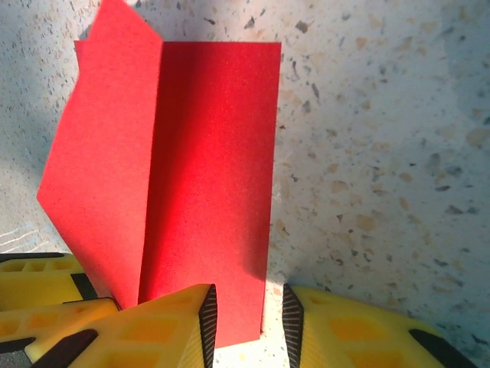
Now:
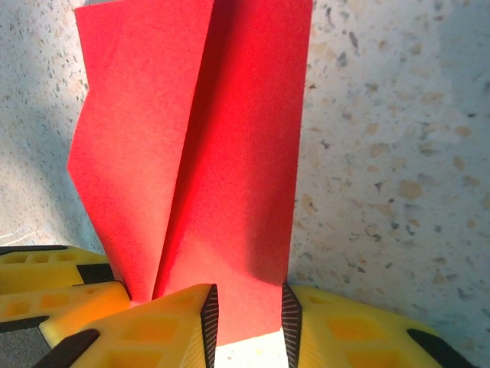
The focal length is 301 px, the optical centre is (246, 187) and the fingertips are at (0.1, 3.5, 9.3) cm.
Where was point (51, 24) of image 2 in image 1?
[51, 46]
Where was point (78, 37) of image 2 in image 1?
[76, 61]
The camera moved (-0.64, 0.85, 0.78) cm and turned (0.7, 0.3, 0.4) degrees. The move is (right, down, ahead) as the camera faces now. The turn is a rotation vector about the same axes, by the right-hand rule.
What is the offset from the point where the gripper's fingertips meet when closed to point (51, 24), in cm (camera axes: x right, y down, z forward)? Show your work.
Match in image 1: (51, 46)
Lens distortion: small
Without the rotation = (51, 46) rotated by (-0.7, -0.3, -0.4) degrees = (49, 51)
Parallax in y = 51 - 24 = 27 px
Pixels from centre = 51 - 187 = -136 px
Depth = (focal length * move down - pixels from centre * move ahead) / parallax = (301 * 0.85 - (-136) * 0.78) / 27 = (255.85 - (-106.08)) / 27 = 361.93 / 27 = 13.4 cm
Right of the camera ≈ -8.8 cm
Down from the camera ≈ -7.4 cm
Offset = (right, down, depth) - fingertips = (-8.8, -7.4, 13.4) - (0.1, 3.5, 9.3) = (-8.9, -10.9, 4.1) cm
Between the fingers? no
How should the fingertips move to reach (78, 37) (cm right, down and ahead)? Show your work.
Match in image 1: (76, 61)
Lens distortion: small
Without the rotation = (76, 61) rotated by (-0.7, -0.3, -0.4) degrees = (74, 66)
Parallax in y = 66 - 37 = 29 px
Pixels from centre = 66 - 187 = -121 px
Depth = (focal length * move down - pixels from centre * move ahead) / parallax = (301 * 0.85 - (-121) * 0.78) / 29 = (255.85 - (-94.38)) / 29 = 350.23 / 29 = 12.1 cm
Right of the camera = (x - centre x) * depth / focal length = (78 - 246) * 12.1 / 301 = -6.8 cm
Down from the camera = (y - centre y) * depth / focal length = (37 - 187) * 12.1 / 301 = -6.0 cm
Offset = (right, down, depth) - fingertips = (-6.8, -6.0, 12.1) - (0.1, 3.5, 9.3) = (-6.9, -9.5, 2.8) cm
Between the fingers? no
